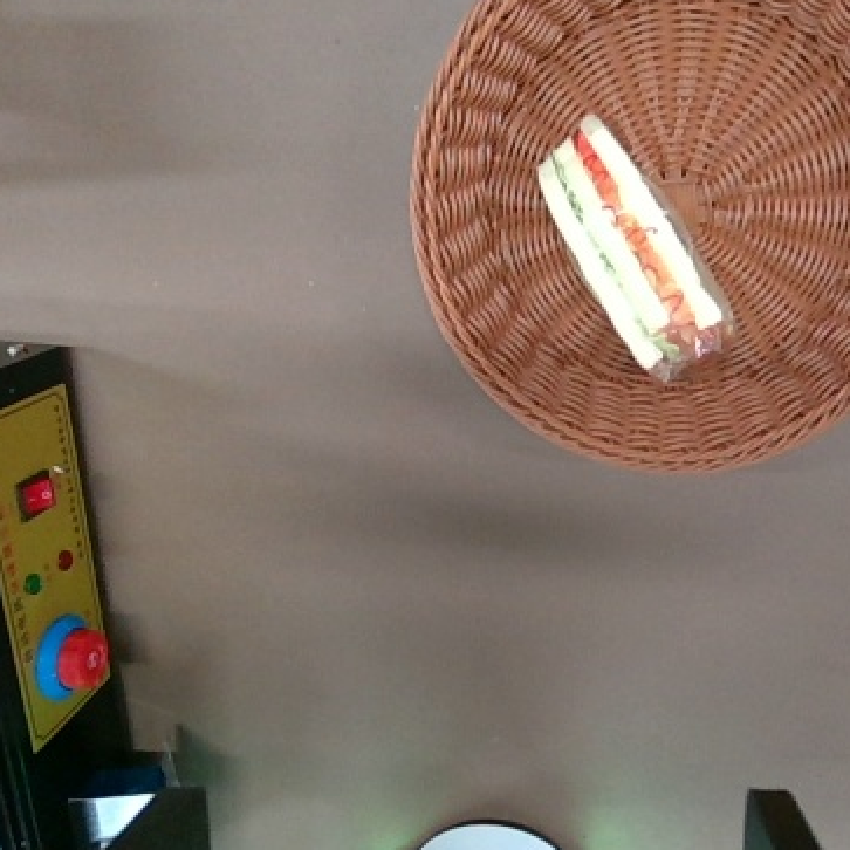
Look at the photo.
Q1. How much farther forward along the gripper's pointing direction is the sandwich at pixel x=633, y=247 than the fingertips (mm)? Digits only.
A1. 322

Q2. Which direction, up or down in its own view, must the hand go to point right at the basket at pixel x=830, y=291?
A2. up

Q3. In the wrist camera image, does the gripper need to move up or down to point straight at the sandwich at pixel x=633, y=247?
A3. up

